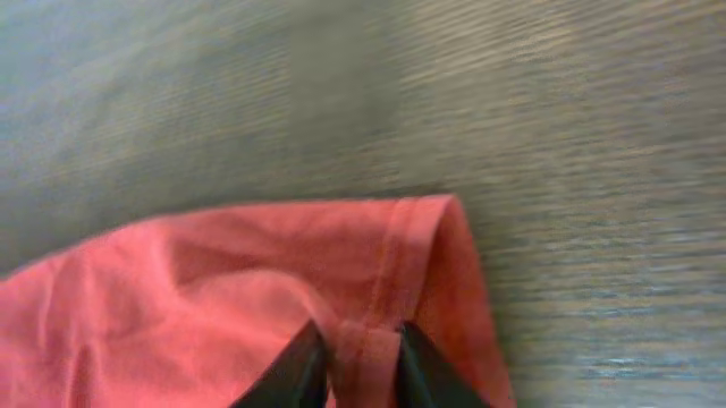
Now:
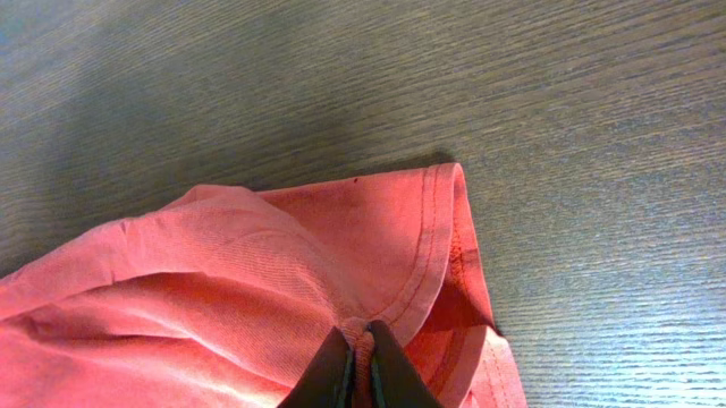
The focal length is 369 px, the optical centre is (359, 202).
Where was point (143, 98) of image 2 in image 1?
[53, 217]
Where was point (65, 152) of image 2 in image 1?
out of view
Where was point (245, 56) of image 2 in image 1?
[199, 187]
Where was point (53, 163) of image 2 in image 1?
out of view
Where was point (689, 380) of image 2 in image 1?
out of view
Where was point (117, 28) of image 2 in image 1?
[51, 116]
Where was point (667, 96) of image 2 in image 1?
out of view
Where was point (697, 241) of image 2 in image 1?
out of view
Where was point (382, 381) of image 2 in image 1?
on the gripper
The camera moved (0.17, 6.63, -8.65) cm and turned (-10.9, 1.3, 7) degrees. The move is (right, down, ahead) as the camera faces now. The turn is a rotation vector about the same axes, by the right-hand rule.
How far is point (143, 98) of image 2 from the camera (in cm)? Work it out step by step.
In image 1: (53, 217)
Lens distortion: small
Without the rotation = (53, 217) rotated by (10.9, -1.3, -7) degrees = (38, 185)
Disparity in x = 38 − 143 = -105 px
Pixels from centre = 38 − 359 = -321 px
Depth = (focal length × move right − pixels from centre × move ahead) / disparity = (369 × 0.17 − (-321) × (-8.65)) / (-105) = (62.73 − 2776.65) / (-105) = -2713.92 / (-105) = 25.8 cm
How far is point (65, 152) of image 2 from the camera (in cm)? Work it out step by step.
In image 1: out of view, so can't triangulate
Estimated depth ≈ 28.3 cm
